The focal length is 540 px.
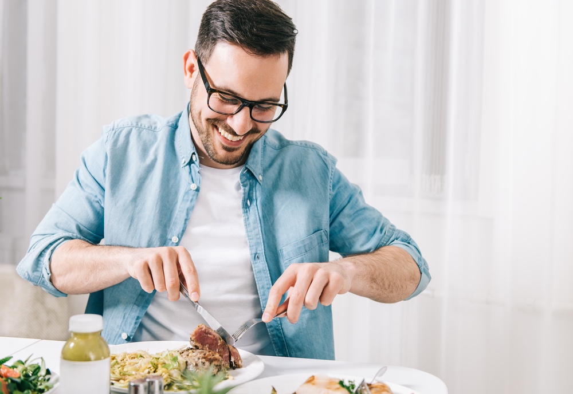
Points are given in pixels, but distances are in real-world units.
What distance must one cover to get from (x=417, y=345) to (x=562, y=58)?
3.88 ft

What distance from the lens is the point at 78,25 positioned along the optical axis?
2287mm

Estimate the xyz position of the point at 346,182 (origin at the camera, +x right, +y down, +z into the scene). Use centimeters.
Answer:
(18, -4, 160)

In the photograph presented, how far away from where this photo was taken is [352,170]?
83.7 inches

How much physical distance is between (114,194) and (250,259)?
405 mm

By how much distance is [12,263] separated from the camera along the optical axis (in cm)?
241

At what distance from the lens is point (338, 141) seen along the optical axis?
212cm

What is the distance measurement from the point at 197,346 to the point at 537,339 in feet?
4.80

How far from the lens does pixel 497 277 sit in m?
2.01

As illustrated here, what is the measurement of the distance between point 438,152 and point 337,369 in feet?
3.94

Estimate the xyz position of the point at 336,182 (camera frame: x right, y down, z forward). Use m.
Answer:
(0.15, -0.04, 1.58)

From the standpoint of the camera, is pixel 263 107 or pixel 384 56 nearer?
pixel 263 107

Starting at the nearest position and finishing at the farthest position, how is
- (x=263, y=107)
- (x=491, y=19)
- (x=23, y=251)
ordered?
(x=263, y=107) < (x=491, y=19) < (x=23, y=251)

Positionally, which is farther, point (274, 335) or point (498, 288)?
point (498, 288)

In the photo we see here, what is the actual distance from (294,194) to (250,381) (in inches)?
25.7

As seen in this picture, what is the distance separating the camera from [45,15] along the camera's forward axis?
2.32 metres

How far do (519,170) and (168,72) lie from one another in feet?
4.70

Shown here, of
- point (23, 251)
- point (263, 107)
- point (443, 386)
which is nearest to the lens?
point (443, 386)

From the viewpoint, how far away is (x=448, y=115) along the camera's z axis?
79.7 inches

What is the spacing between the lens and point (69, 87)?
7.52 feet

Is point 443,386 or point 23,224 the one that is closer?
point 443,386

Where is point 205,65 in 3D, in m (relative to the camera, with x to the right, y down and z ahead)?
(-0.21, -0.34, 1.39)

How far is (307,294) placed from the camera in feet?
3.59
